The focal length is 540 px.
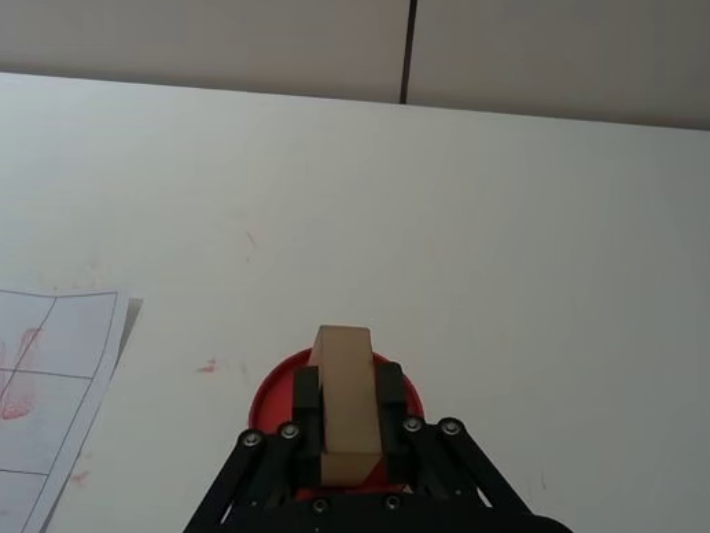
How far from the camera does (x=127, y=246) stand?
10.79 inches

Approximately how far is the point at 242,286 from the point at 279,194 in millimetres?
66

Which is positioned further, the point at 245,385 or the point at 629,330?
the point at 629,330

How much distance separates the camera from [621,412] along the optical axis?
9.08 inches

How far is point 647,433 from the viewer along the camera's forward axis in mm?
225

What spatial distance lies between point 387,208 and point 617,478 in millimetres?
165

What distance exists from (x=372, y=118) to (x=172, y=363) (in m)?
0.201

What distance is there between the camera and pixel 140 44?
13.99 inches

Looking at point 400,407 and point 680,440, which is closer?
point 400,407

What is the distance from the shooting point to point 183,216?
0.950ft

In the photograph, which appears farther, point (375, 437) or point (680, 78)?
point (680, 78)

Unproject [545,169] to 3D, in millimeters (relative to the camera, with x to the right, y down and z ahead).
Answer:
(114, -58, 325)

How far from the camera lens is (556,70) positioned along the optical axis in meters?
0.343

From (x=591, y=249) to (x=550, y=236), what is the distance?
22mm

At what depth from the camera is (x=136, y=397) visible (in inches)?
8.67

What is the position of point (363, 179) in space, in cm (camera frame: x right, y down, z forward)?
(0.5, -5.1, 31.4)

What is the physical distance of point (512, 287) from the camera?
0.891ft

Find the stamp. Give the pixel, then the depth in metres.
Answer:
(344,388), 0.163 metres
